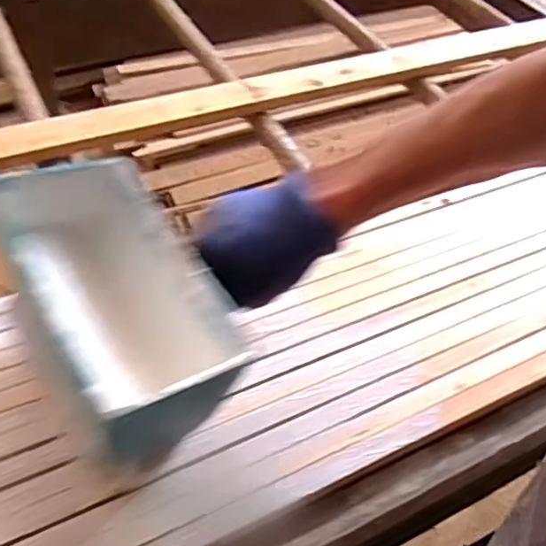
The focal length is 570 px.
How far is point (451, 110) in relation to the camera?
385 millimetres

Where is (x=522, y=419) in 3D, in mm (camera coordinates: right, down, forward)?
(225, 133, 516)

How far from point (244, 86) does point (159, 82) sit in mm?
1549

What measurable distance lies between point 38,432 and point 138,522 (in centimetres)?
10.6

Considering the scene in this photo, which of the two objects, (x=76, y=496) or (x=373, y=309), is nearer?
(x=76, y=496)

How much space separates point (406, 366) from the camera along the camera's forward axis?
1.652 ft

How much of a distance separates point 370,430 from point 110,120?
53.5 centimetres

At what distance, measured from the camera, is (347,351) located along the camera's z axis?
50.7cm

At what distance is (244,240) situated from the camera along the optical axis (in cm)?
38.8

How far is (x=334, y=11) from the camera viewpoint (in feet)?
3.823

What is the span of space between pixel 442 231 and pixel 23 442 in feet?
1.509

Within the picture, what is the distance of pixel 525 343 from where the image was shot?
535 mm

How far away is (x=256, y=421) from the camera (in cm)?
45.3

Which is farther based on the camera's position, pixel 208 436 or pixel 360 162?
pixel 208 436

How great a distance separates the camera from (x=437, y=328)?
539 mm

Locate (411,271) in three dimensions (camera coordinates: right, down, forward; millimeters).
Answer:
(139, -1, 579)

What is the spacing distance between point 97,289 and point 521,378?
36.9 centimetres

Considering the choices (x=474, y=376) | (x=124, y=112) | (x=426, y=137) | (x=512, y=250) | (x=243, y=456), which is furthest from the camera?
(x=124, y=112)

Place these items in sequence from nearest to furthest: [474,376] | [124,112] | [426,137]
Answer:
1. [426,137]
2. [474,376]
3. [124,112]

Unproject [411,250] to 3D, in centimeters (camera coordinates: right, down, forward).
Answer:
(14.4, -2.3, 59.9)

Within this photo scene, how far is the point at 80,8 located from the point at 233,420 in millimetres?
928

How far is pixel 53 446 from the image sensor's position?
0.422 meters

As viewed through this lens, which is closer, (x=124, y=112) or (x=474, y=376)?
(x=474, y=376)
